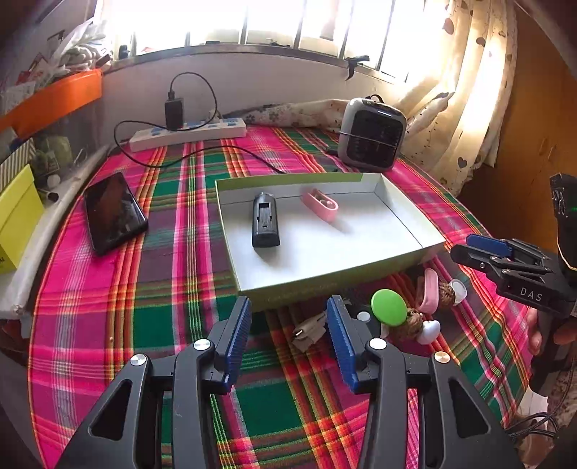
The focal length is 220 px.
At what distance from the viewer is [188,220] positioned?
0.766 feet

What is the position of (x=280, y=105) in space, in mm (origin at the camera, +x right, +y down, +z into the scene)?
(-21, -357, 486)

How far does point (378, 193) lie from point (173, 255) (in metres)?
0.296

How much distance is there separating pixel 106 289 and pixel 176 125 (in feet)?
1.209

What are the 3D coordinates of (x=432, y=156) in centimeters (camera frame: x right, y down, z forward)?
(54.4, -33.8, 66.5)

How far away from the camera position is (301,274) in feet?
0.666

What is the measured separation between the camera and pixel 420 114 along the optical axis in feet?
1.574

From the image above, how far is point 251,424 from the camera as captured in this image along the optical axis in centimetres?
11.1

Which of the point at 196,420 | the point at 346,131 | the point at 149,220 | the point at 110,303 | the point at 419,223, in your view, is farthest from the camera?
the point at 346,131

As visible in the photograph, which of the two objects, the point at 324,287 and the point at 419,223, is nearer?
the point at 324,287

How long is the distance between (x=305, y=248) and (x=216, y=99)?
47.2 cm

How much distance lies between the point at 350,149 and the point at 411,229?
18.5cm

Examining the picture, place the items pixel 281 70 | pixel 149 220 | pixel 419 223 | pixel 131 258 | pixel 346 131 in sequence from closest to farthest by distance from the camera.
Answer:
pixel 131 258 < pixel 149 220 < pixel 419 223 < pixel 346 131 < pixel 281 70

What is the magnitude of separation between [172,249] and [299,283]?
0.132 metres

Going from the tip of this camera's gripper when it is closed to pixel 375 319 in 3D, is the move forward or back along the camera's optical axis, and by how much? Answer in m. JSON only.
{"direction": "forward", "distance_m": 0.021}

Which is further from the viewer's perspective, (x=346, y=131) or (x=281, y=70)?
(x=281, y=70)

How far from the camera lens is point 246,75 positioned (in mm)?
427

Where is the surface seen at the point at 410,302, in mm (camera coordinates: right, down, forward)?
(125, 58, 198)

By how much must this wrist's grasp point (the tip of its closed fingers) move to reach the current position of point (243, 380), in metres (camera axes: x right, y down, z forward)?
(-0.031, 0.060, 0.002)

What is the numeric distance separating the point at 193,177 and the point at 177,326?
0.223 metres

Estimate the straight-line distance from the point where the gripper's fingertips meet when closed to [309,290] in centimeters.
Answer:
4.9

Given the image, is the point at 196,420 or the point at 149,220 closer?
the point at 196,420

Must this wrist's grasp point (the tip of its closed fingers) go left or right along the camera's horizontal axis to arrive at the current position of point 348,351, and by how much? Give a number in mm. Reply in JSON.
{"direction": "right", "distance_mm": 23}

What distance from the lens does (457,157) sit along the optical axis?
69.5 centimetres

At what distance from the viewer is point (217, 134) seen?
0.401 m

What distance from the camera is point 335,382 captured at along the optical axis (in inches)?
5.48

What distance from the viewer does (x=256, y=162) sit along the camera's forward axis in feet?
1.134
